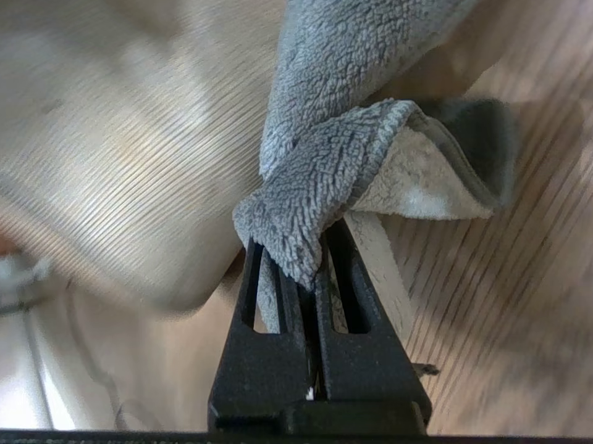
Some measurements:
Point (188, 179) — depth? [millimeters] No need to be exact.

I'd say 246 millimeters.

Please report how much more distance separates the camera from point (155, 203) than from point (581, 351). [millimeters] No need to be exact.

By about 44 millimeters.

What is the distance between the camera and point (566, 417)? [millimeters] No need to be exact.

Roughly 229 millimeters.

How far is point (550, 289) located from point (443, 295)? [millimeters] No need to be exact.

Somewhere around 53 millimeters.

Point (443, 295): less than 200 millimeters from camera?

No.

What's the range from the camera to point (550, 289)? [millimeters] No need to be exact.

I'd say 218 millimeters.

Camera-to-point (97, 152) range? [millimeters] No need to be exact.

244 millimeters from the camera.

